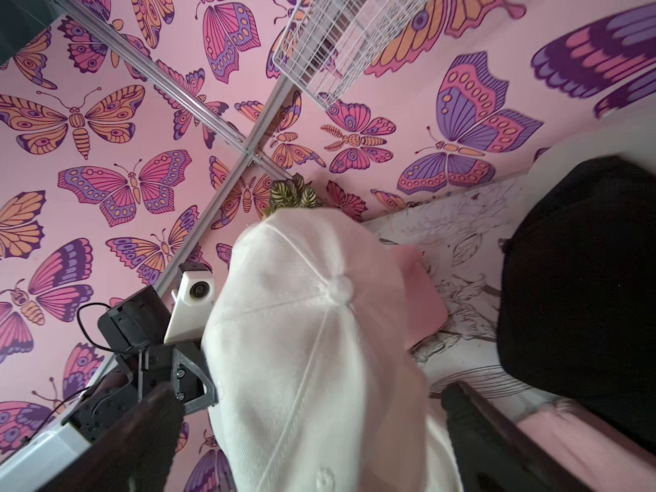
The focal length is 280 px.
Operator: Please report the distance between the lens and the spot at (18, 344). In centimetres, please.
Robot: approx. 55.0 cm
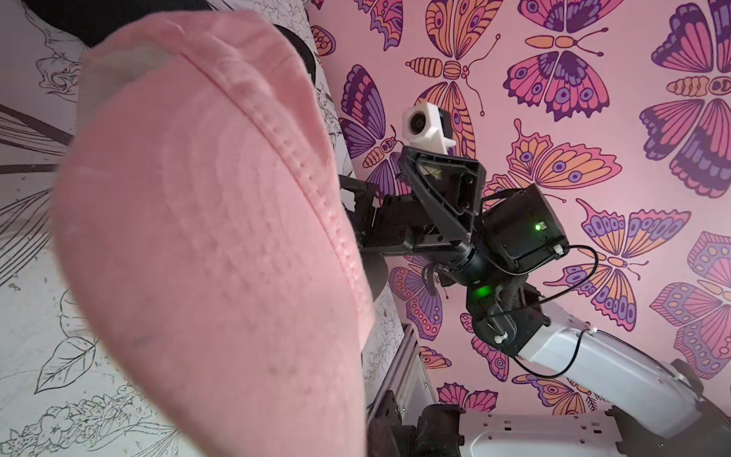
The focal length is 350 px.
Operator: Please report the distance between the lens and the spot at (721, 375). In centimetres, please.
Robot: approx. 63.0 cm
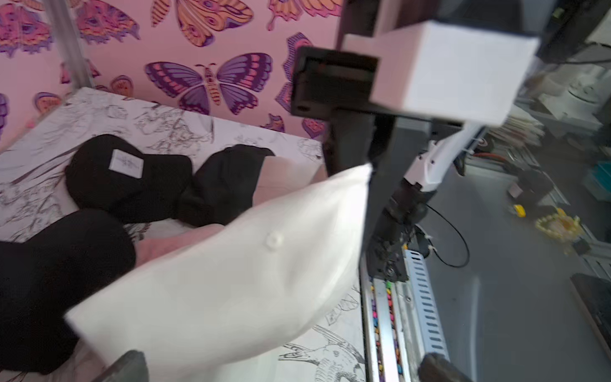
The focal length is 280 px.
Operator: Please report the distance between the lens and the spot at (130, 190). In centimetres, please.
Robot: approx. 46.4 cm
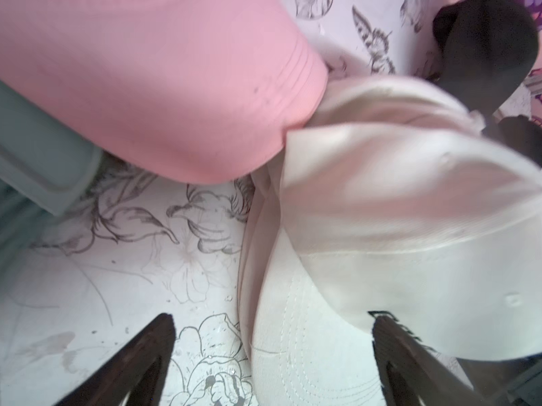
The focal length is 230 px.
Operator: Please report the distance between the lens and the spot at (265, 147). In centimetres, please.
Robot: approx. 12.1 cm
